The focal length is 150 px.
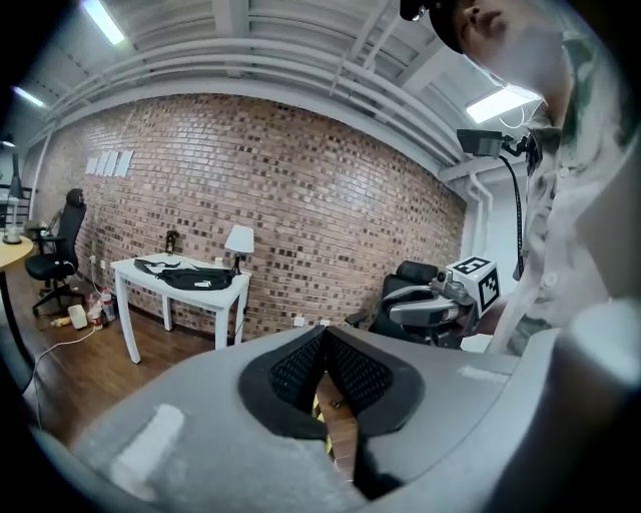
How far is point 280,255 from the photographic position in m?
1.23

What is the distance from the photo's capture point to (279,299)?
1.26 meters

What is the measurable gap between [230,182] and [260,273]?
79.4cm

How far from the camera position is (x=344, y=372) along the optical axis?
0.08 meters

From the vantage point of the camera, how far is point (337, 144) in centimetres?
124.9

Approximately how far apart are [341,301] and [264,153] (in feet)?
4.90

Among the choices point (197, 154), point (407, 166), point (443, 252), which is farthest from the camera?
point (443, 252)

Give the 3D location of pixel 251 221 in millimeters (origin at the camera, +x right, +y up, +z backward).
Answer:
(-563, 259, -1147)

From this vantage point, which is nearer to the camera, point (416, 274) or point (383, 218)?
point (416, 274)

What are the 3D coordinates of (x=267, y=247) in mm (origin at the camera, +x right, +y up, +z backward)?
(-439, 49, -1198)

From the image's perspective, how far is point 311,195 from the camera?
1244 millimetres

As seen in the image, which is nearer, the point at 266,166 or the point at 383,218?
the point at 266,166

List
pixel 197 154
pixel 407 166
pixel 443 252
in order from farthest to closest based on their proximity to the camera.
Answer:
pixel 443 252, pixel 407 166, pixel 197 154

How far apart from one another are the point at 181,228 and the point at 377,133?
2.12 meters

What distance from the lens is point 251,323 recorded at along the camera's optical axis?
1.22m

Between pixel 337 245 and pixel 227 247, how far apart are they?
0.88 metres

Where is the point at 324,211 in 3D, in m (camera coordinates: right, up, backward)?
(0.021, 0.365, -1.282)

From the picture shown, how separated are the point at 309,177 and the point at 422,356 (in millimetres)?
1372

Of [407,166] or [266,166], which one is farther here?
[407,166]

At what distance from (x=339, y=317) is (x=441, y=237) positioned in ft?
5.40

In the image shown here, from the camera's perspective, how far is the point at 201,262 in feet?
3.49

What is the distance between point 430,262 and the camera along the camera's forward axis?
165.1cm

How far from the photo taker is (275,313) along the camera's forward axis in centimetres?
126.0
